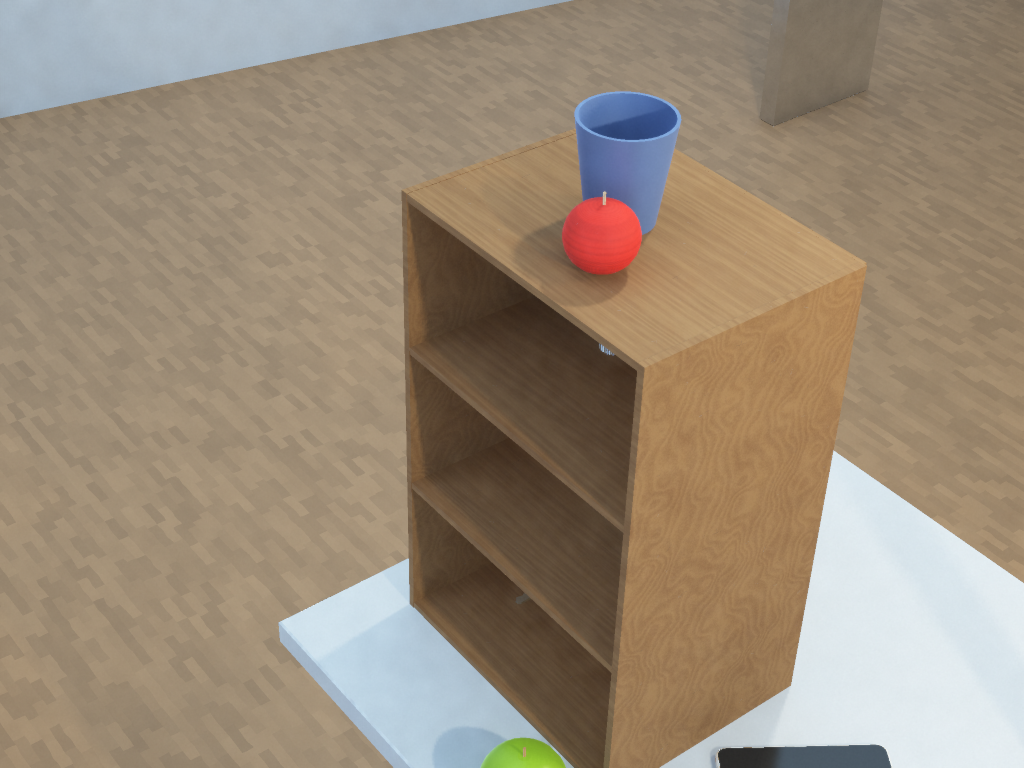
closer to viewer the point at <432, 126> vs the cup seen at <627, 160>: The cup seen at <627, 160>.
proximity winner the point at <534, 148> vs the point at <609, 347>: The point at <609, 347>.
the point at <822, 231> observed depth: 3.50 m.
